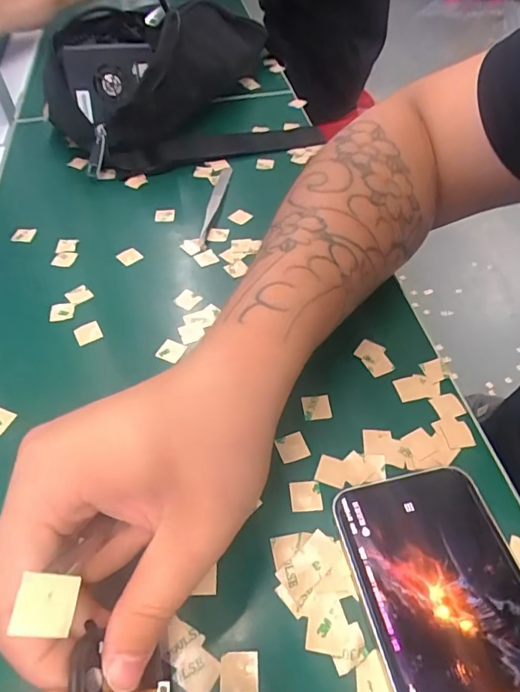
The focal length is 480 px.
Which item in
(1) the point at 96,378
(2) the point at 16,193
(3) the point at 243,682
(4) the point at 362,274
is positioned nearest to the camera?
(3) the point at 243,682

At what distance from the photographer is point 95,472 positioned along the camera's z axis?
0.500ft

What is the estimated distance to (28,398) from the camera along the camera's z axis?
11.08 inches

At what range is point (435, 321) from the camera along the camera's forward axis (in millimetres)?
1342

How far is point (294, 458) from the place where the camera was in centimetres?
25.3

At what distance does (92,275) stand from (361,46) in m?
0.945

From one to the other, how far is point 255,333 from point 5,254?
26.4 cm

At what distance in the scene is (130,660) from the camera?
0.526 ft

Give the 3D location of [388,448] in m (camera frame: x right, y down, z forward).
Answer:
(0.068, 0.054, 0.255)

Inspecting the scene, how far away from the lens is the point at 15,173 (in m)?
0.445

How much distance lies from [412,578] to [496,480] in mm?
72

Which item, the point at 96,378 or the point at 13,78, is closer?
the point at 96,378

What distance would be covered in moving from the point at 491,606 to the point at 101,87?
0.465 metres

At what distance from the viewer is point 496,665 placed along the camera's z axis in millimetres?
186

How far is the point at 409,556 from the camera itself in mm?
214

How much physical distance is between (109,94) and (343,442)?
37.0 centimetres

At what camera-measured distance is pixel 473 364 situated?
4.020ft

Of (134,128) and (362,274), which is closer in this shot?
(362,274)

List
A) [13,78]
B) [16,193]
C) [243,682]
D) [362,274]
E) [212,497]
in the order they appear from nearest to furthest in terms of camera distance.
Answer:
[212,497] < [243,682] < [362,274] < [16,193] < [13,78]

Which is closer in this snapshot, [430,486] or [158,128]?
[430,486]

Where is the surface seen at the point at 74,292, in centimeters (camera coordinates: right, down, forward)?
(-12.9, -3.7, 33.7)

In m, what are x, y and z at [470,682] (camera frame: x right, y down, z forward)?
(0.079, 0.127, 0.183)

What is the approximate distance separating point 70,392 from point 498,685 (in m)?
0.248
